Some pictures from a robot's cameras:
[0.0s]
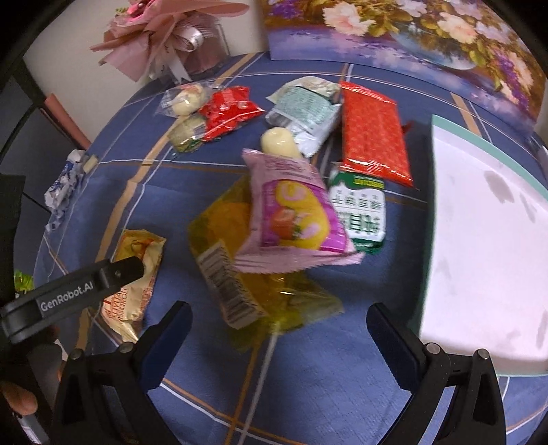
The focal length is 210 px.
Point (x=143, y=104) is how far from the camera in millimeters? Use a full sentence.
From where the picture was taken, point (x=143, y=104) is about 363 millimeters away.
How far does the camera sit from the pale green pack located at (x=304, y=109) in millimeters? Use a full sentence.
The pale green pack located at (x=304, y=109) appears at a camera distance of 166 millimeters.
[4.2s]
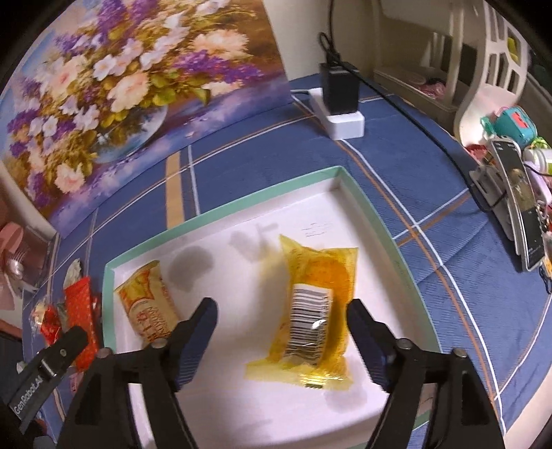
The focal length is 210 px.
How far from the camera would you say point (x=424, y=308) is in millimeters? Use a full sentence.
Point (x=424, y=308) appears at a camera distance of 121 millimeters.
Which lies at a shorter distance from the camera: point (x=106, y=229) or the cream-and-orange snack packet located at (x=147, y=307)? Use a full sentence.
In the depth comparison of point (x=106, y=229) and the cream-and-orange snack packet located at (x=147, y=307), the closer one is the cream-and-orange snack packet located at (x=147, y=307).
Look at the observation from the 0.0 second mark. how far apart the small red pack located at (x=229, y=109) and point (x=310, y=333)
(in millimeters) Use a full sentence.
The vector from the small red pack located at (x=229, y=109) to point (x=310, y=333) has a length of 220 millimeters.
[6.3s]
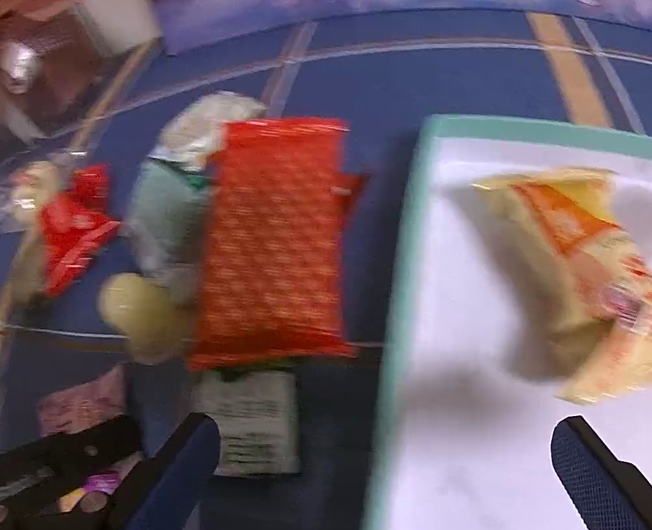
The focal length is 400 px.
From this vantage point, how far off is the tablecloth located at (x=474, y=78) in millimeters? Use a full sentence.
The range from the camera to the tablecloth located at (x=474, y=78) is 234 millimeters.
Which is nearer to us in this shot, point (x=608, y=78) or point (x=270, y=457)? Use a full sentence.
Of point (x=608, y=78) and point (x=270, y=457), nearest the camera position is point (x=270, y=457).
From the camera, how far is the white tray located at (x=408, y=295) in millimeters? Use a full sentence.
The white tray located at (x=408, y=295) appears at a camera distance of 148 millimeters.
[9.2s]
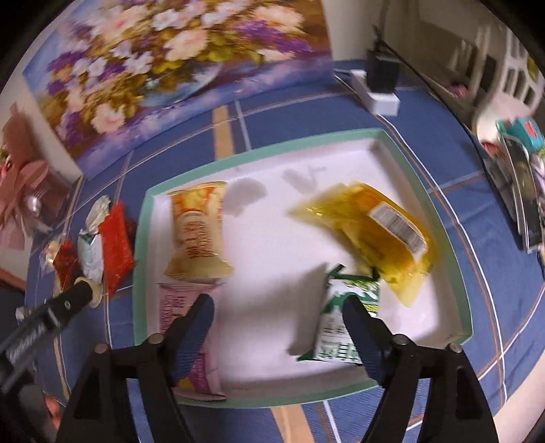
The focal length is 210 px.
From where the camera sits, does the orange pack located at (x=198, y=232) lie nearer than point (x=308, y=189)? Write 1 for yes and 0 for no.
1
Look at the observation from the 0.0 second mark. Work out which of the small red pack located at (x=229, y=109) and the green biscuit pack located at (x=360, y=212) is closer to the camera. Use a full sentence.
Between the small red pack located at (x=229, y=109) and the green biscuit pack located at (x=360, y=212), the lens is nearest to the green biscuit pack.
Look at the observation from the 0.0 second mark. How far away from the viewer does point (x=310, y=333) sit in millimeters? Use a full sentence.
From the lens, point (x=310, y=333) is about 128 millimeters away.
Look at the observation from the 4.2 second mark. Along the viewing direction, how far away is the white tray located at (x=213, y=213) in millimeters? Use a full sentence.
The distance between the camera and the white tray located at (x=213, y=213) comes out to 197 millimeters.
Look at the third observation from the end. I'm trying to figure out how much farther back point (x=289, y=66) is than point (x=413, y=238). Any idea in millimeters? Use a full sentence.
The distance from the camera to point (x=289, y=66) exceeds that to point (x=413, y=238) by 163 millimeters.
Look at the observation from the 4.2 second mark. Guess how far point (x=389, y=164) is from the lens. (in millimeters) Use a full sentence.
Along the camera's viewing axis, point (x=389, y=164) is 218 millimeters out.
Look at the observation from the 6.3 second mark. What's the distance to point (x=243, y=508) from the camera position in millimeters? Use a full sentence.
The camera is separated from point (x=243, y=508) by 148 millimeters.
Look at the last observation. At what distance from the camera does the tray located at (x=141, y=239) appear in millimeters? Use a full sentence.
Relative to the camera, the tray located at (x=141, y=239) sits at a depth of 199 millimeters.
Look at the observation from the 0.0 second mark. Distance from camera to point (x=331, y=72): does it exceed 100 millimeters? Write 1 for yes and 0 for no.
1
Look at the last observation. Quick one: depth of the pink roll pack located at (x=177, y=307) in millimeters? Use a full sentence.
The distance between the camera and the pink roll pack located at (x=177, y=307) comes out to 149 millimeters.
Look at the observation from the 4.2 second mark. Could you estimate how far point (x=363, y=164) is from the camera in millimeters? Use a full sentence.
Relative to the camera, point (x=363, y=164) sits at a depth of 225 millimeters.
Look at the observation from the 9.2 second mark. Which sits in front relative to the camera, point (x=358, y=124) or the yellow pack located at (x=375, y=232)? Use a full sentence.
Of point (x=358, y=124) and the yellow pack located at (x=375, y=232), the camera is closer to the yellow pack located at (x=375, y=232).
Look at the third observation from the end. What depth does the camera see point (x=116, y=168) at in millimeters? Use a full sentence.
The estimated depth of point (x=116, y=168) from the camera is 282 millimeters.
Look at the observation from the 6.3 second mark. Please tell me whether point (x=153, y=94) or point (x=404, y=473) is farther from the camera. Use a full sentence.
Given point (x=153, y=94) and point (x=404, y=473), the farther one from the lens is point (x=153, y=94).
